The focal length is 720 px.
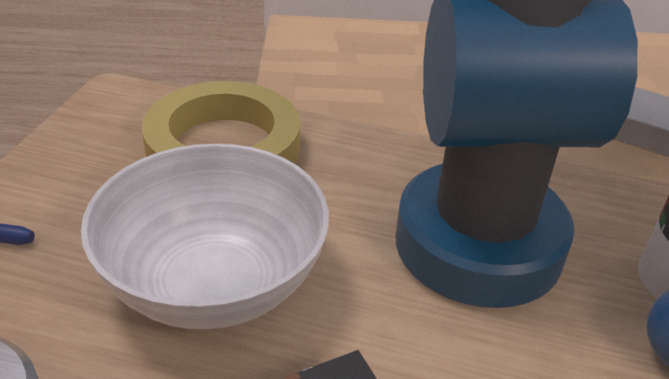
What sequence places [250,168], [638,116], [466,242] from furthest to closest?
[638,116] > [250,168] > [466,242]

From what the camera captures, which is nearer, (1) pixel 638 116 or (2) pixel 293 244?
(2) pixel 293 244

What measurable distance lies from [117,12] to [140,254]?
2473 millimetres

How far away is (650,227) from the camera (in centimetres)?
48.6

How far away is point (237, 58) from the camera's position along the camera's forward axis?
2.457 meters

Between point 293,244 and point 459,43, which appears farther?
point 293,244

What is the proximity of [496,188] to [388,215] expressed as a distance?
10.7 centimetres

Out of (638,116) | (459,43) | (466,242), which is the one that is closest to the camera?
(459,43)

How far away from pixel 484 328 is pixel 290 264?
0.387ft

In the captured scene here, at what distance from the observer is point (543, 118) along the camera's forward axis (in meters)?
0.351

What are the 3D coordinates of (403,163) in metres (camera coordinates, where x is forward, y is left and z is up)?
(0.529, -0.051, 0.019)

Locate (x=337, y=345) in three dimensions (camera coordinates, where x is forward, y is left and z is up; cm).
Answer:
(39.6, -0.2, -8.6)

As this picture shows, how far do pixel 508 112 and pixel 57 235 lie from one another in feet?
0.947

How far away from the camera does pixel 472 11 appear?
1.123 ft

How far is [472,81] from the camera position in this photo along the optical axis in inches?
13.29

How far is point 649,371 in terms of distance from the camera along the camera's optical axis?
392mm

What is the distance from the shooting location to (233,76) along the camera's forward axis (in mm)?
2362

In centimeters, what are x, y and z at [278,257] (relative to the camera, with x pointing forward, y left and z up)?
(43.4, 3.4, -4.1)

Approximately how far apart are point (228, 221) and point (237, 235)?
11 millimetres

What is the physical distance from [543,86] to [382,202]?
176 mm

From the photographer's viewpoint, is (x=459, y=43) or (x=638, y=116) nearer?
(x=459, y=43)

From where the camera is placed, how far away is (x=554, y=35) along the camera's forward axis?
1.114 feet

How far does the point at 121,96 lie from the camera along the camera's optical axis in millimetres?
582
